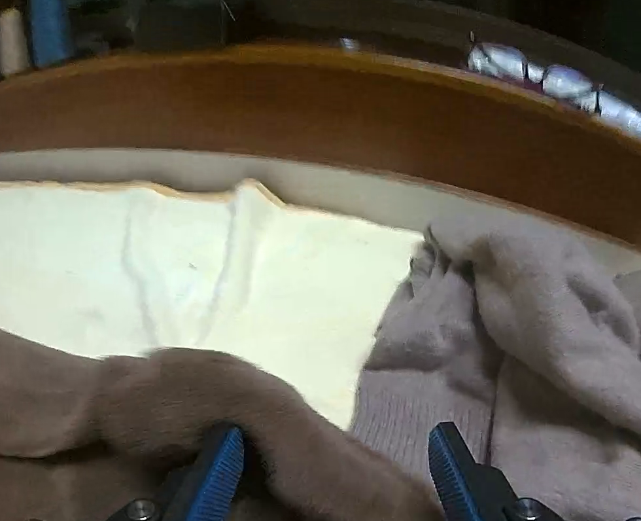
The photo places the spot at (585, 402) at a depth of 6 in.
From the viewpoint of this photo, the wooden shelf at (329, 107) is 13 in away.
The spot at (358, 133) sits 14 in from the camera.
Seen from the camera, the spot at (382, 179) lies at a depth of 14 in.
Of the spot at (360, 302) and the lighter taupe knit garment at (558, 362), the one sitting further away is the spot at (360, 302).
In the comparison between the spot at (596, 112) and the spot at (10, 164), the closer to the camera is the spot at (596, 112).
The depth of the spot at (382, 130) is 13 in.
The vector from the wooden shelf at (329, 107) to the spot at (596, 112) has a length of 10 in.
